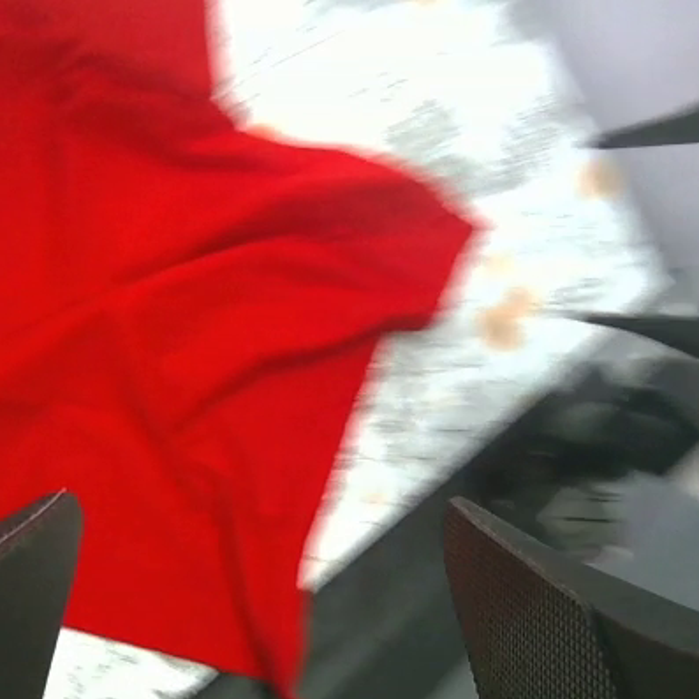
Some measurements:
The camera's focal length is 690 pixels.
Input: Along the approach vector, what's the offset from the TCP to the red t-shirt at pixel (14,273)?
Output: 245 mm.
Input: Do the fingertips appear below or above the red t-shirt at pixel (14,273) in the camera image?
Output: The fingertips appear below the red t-shirt at pixel (14,273) in the camera image.
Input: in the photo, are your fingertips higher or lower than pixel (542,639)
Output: The fingertips are higher in the photo.
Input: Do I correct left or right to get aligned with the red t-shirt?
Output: Should be left.
